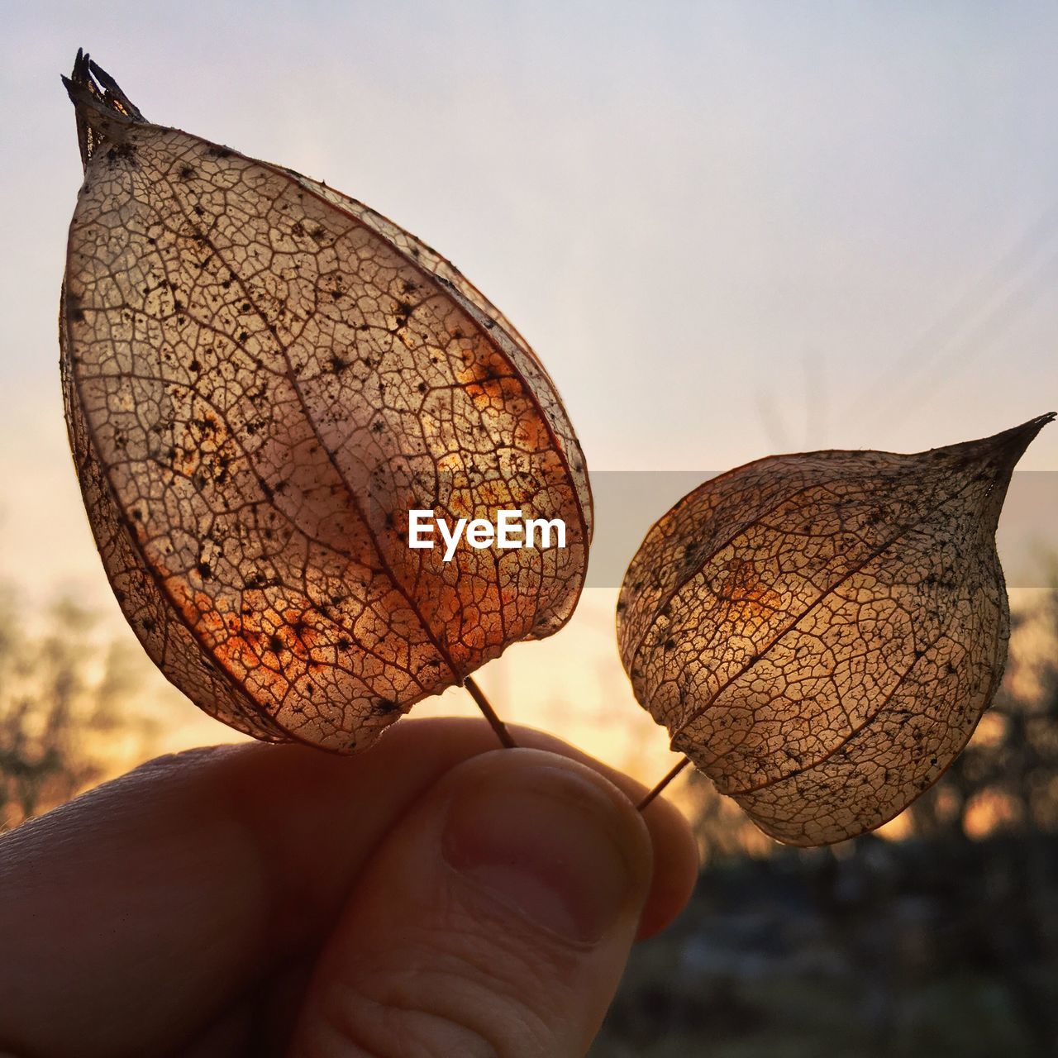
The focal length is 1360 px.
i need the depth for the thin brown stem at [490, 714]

10.1 cm

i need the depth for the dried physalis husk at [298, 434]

8.7 cm

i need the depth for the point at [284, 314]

8.7 cm

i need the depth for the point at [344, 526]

8.8 cm

